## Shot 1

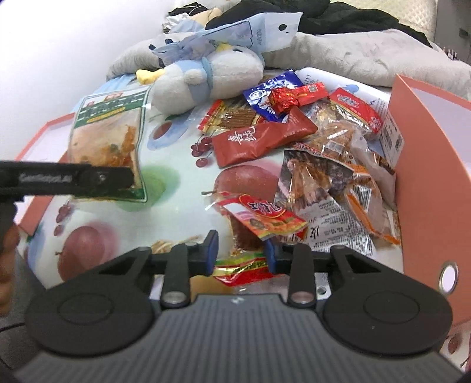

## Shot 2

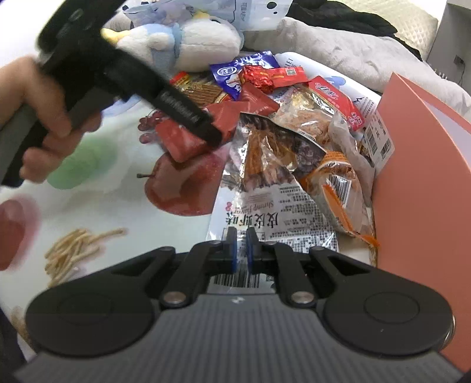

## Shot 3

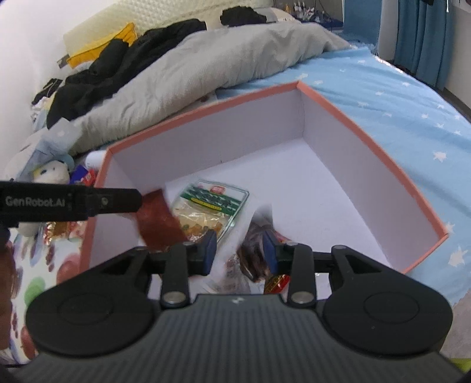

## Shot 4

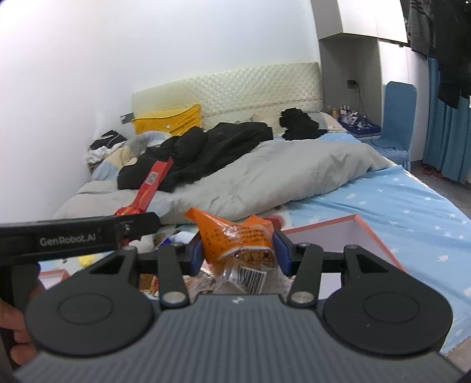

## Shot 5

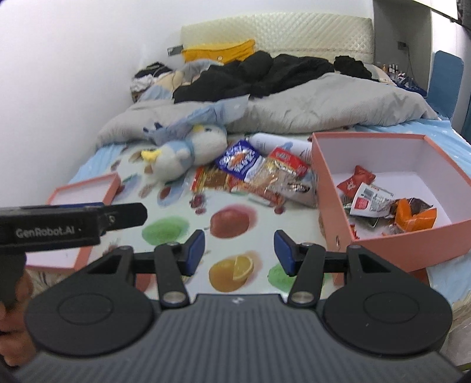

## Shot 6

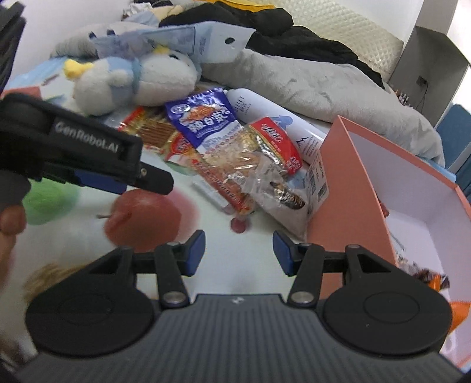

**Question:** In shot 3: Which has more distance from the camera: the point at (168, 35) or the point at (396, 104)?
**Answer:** point at (168, 35)

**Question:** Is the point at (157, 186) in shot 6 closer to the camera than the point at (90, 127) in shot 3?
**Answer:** yes

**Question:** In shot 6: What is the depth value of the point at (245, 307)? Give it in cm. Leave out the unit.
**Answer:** 5.2

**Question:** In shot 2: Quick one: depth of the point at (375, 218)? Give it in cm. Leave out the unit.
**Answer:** 18.8

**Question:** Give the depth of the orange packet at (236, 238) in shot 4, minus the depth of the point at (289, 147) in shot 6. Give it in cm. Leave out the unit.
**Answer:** -21.3

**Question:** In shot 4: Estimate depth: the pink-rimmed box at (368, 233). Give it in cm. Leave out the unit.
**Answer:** 41.3

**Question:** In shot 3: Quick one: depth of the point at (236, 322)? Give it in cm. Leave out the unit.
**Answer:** 4.7

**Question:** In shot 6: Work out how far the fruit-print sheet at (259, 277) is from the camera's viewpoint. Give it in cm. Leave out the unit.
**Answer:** 20.6

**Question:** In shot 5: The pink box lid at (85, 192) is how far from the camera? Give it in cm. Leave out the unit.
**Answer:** 59.2

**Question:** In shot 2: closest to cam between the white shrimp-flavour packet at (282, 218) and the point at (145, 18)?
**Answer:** white shrimp-flavour packet at (282, 218)

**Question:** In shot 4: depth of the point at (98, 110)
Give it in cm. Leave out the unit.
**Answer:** 190.4

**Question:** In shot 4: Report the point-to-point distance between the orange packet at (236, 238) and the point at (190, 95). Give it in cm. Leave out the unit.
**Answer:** 195.9

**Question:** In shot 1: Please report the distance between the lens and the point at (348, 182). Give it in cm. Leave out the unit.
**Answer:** 18.4

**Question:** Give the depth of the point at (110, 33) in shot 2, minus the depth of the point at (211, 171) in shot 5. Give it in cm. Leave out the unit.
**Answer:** -36.1

